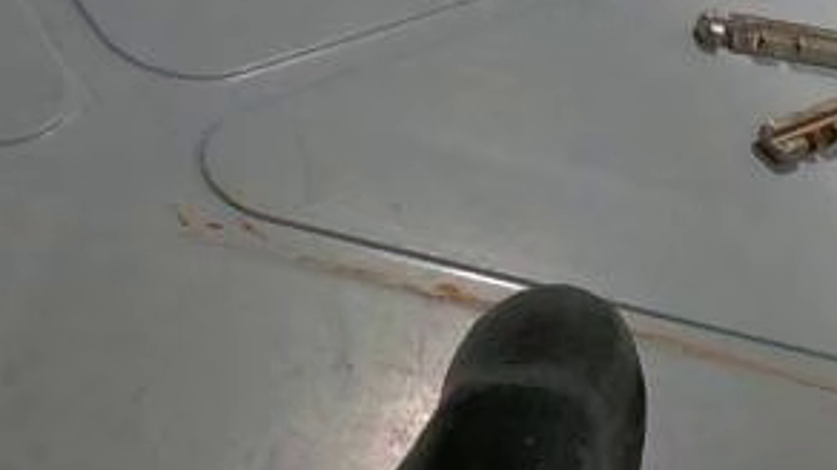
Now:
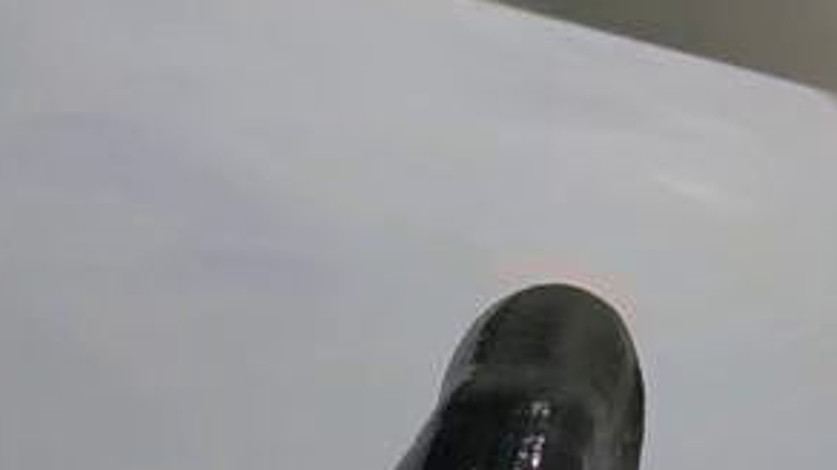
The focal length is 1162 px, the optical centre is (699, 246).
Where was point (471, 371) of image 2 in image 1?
on the gripper
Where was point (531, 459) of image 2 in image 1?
on the gripper
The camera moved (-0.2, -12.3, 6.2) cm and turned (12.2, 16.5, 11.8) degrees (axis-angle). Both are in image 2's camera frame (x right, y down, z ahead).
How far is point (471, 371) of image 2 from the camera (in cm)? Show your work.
In image 1: it moves with the camera, so can't triangulate
Depth ≈ 8.1 cm
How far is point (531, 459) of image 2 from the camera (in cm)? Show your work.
In image 1: it moves with the camera, so can't triangulate
Depth ≈ 7.0 cm
